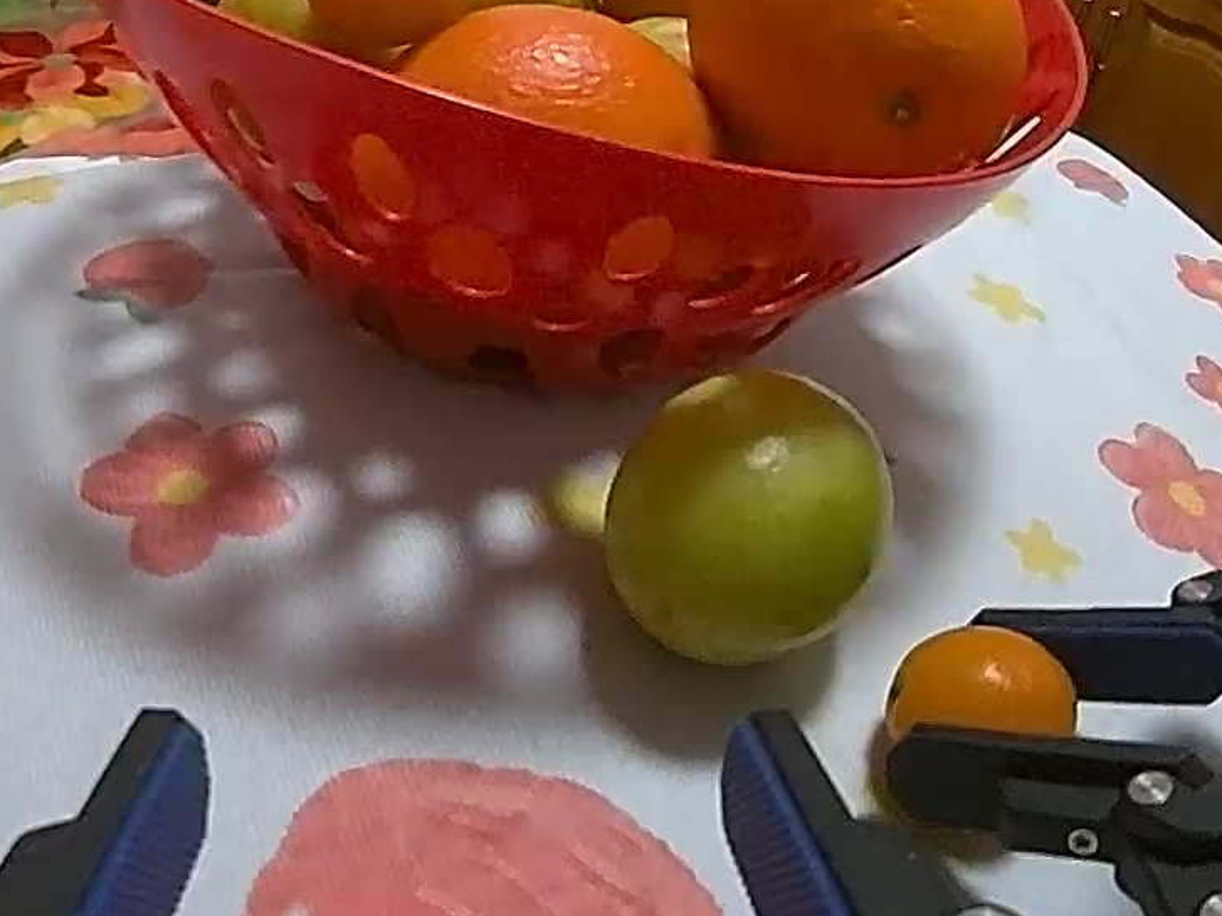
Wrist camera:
Input: Does the smooth orange located at <849, 24> need to be pushed right or left to be horizontally centred in the photo?
Output: Left.
Input: To get to the red basket located at <495, 244> in this view, which way must the green fruit located at <747, 518> slide, left or right?
Output: Left.
Input: Getting the smooth orange located at <849, 24> to the small orange located at <579, 71> means moving it which way on screen, right or left?
Output: Left.
Input: Is the width of the green fruit located at <747, 518> under 0.095 m? Write 1 for yes and 0 for no.
Output: 1
Input: The smooth orange located at <849, 24> stays where it is. Does the red basket located at <495, 244> need to move up or down in the image to get there?
Output: Up.
Input: To drag the red basket located at <495, 244> across to the green fruit located at <747, 518>, does it go up or down in the image?
Output: Down.
